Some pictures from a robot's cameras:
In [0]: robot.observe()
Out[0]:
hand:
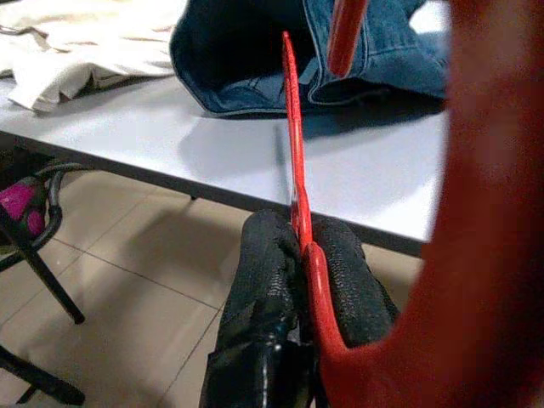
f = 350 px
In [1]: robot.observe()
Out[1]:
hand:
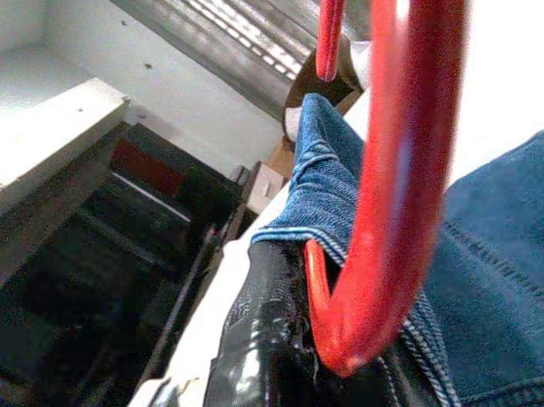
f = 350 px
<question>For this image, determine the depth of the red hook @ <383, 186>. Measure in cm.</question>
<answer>~5.3 cm</answer>
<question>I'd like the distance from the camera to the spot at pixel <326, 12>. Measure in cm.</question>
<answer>~11.8 cm</answer>
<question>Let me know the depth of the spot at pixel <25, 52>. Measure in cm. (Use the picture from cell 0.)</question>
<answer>~49.8 cm</answer>
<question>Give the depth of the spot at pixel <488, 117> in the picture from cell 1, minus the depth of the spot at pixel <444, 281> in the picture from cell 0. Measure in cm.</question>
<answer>27.4 cm</answer>
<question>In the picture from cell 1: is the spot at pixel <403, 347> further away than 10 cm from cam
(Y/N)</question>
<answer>N</answer>
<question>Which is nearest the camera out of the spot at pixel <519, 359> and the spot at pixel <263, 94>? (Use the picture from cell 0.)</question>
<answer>the spot at pixel <519, 359></answer>
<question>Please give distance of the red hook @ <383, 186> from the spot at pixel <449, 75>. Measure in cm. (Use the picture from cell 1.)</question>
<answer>~1.9 cm</answer>
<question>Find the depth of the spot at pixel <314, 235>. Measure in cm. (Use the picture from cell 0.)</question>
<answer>~8.1 cm</answer>
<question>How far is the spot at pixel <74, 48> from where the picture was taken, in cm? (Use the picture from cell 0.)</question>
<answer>~43.2 cm</answer>
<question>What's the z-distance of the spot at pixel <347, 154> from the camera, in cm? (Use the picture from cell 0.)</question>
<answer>~26.6 cm</answer>
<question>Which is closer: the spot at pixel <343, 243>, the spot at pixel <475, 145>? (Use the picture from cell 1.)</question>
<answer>the spot at pixel <343, 243></answer>
